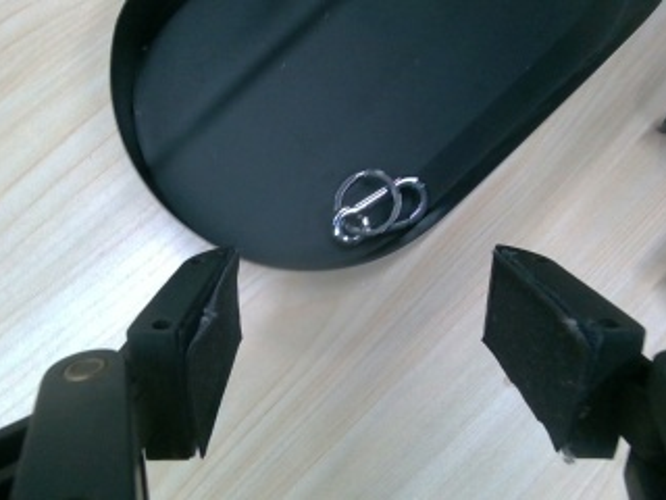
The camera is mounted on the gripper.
So is the black tray at column 223, row 115 further from the camera than 0.1 metres, would you say? Return a boolean.
true
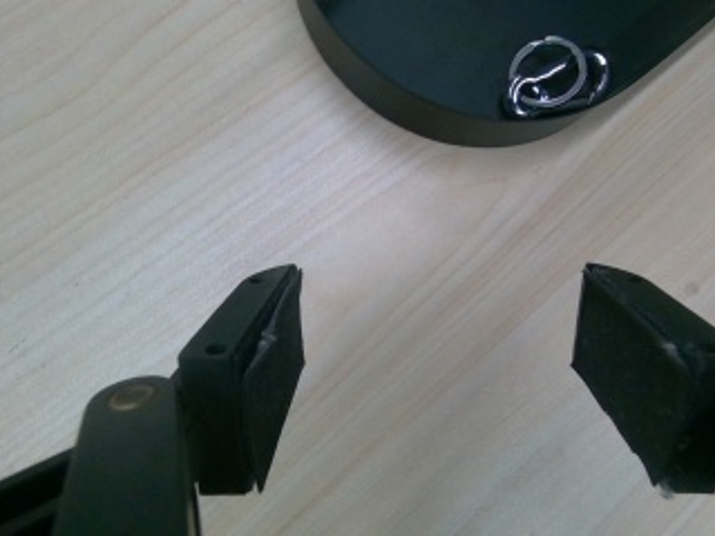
So is the tray at column 412, row 94 further from the camera than 0.08 metres, would you say? Return a boolean.
true
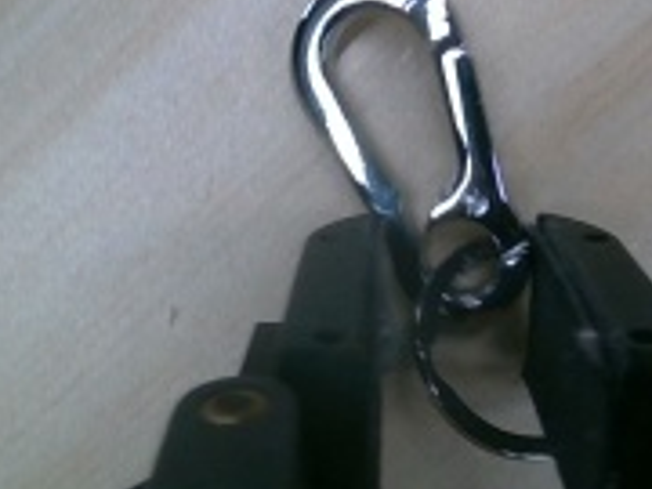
So is the spot at pixel column 527, row 23 further from the camera than 0.2 metres, would you say? Return a boolean.
false
